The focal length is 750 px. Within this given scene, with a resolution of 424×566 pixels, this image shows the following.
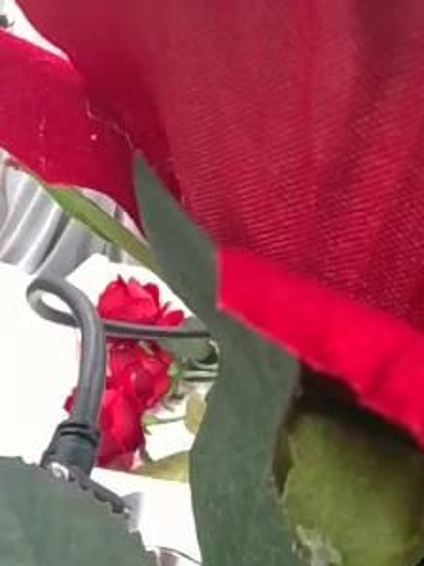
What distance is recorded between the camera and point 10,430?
67.8 centimetres

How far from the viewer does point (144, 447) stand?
65.7 centimetres

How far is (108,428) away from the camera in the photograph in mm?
631

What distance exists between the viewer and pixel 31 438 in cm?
67.7

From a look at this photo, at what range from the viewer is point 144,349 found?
745mm
